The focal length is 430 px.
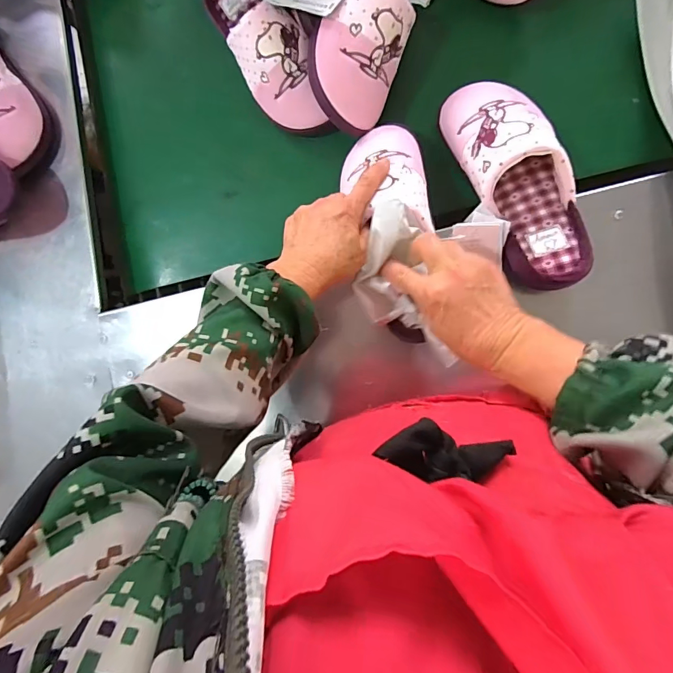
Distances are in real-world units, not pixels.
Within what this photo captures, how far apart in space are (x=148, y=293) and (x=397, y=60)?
0.43 meters

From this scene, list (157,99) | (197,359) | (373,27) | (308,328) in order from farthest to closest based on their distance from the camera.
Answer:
1. (157,99)
2. (373,27)
3. (308,328)
4. (197,359)

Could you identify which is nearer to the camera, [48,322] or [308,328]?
[308,328]

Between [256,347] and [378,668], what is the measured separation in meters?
0.21

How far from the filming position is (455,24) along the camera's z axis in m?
0.47

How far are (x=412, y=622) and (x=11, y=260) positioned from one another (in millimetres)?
629

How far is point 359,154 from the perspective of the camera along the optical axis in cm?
44.7

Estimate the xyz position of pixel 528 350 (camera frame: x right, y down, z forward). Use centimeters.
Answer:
(14.4, 0.6, 33.1)

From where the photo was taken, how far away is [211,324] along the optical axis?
12.79 inches

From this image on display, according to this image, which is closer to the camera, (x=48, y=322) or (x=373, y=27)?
(x=373, y=27)

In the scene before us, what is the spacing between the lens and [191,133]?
540mm

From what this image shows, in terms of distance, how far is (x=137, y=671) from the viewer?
14.9cm

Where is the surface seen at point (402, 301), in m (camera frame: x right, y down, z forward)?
(0.063, -0.038, 0.415)

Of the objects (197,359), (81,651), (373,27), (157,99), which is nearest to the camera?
(81,651)

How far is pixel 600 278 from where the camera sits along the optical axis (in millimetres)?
479

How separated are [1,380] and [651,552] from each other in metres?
0.71

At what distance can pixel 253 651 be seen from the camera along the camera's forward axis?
13.9cm

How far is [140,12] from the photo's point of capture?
514mm

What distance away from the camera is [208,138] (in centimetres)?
54.2

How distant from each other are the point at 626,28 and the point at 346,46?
31.9 centimetres

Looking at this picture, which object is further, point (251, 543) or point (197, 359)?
point (197, 359)

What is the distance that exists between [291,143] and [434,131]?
0.605 feet

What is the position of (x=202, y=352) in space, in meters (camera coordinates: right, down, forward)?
(-0.096, 0.008, 0.303)
